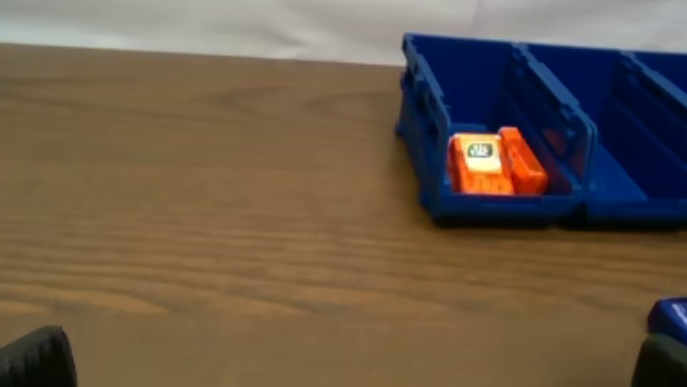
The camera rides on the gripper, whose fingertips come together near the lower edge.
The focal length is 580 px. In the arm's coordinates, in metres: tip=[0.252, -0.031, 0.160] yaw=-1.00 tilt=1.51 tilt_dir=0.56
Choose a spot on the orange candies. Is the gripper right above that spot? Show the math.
Orange candies: at (500, 165)
Where the gripper would land: below the image
Offset right in the image ≈ 0.108 m
Offset up in the image ≈ 0.293 m
Image right, in the arm's axes = (cos(yaw), sin(yaw)) = (cos(-1.00), sin(-1.00)) = (0.540, -0.841)
Image up, in the arm's axes = (-sin(yaw), cos(yaw)) = (0.841, 0.540)
Move = offset right × image right + offset up × image up = 0.108 × (0.540, -0.841) + 0.293 × (0.841, 0.540) = (0.305, 0.067) m
Goal = tip + move = (0.252, -0.031) + (0.305, 0.067) = (0.557, 0.036) m
Length of the move = √(0.305² + 0.067²) = 0.312 m
Lined up (within 0.02 m)? 0.312 ≥ 0.02, so no
